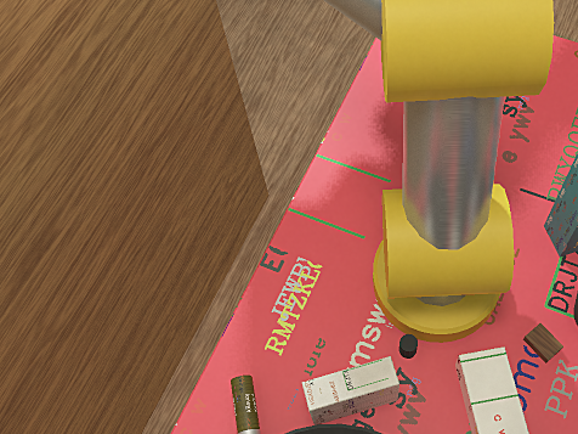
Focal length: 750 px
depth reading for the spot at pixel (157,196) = 122.6 cm.
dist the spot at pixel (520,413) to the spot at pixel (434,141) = 27.9 cm.
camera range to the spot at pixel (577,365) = 71.2 cm.
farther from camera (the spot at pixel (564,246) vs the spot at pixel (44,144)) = The spot at pixel (44,144).
